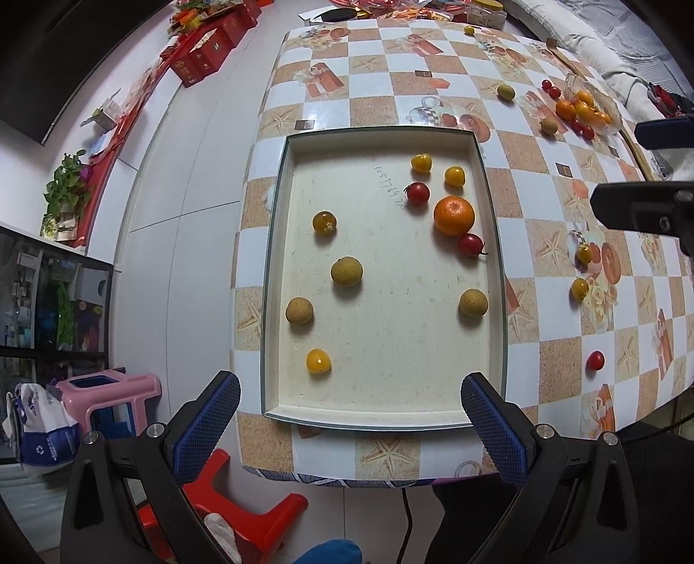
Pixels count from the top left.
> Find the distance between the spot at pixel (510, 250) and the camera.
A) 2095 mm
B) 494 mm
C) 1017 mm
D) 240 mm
D
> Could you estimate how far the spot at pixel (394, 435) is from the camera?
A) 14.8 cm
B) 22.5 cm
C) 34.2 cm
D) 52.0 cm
B
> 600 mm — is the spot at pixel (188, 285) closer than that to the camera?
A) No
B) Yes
A
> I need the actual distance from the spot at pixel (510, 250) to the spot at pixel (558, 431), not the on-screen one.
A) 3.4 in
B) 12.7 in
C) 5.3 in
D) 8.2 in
D
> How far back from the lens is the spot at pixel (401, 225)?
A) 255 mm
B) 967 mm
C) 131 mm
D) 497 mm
A
